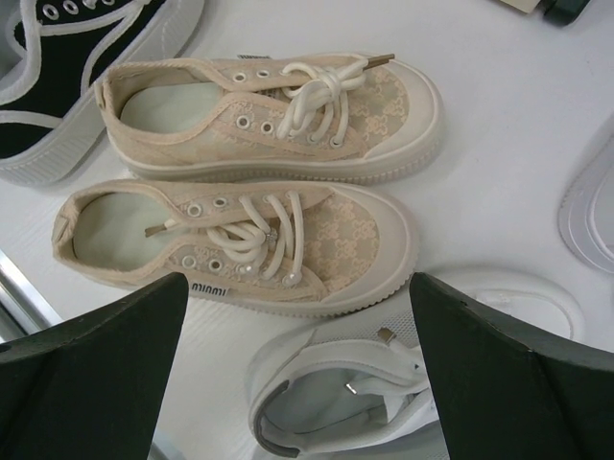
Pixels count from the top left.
the shoe at column 59, row 43 lateral offset from jaws:
16 centimeters left
remaining gripper advance to the shoe at column 59, row 43:
17 centimeters
the beige sneaker at column 286, row 248 side-to-side offset from the fingertips:
1 centimeter left
